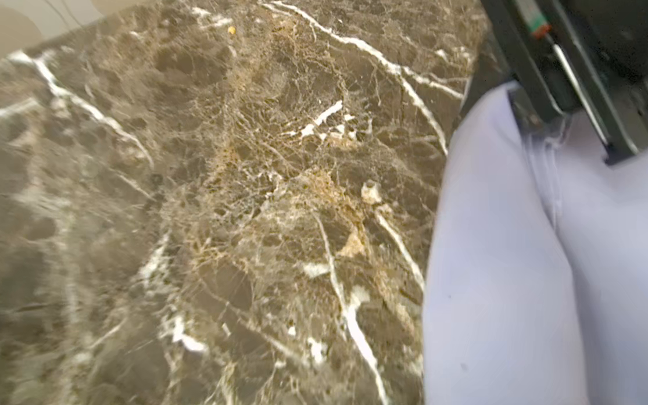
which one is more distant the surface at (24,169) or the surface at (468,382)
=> That would be the surface at (24,169).
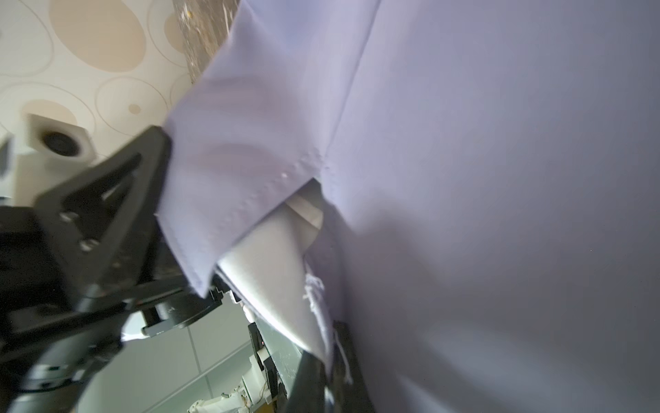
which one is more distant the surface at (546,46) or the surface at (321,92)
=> That would be the surface at (321,92).
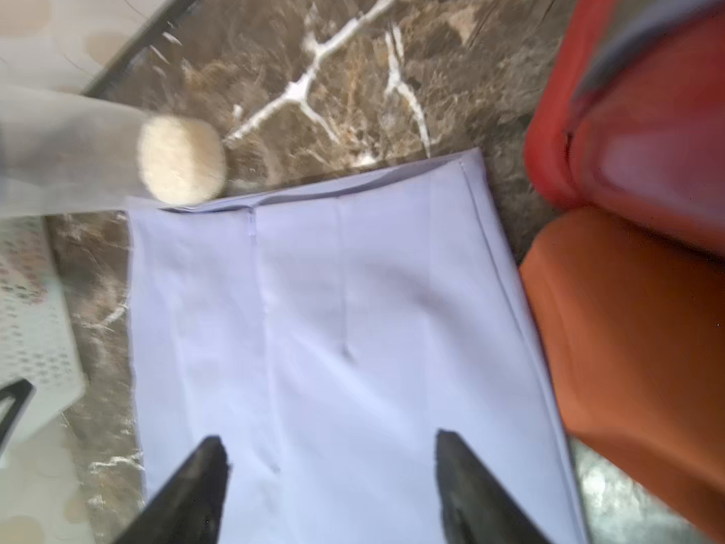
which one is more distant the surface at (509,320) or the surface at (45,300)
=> That would be the surface at (45,300).
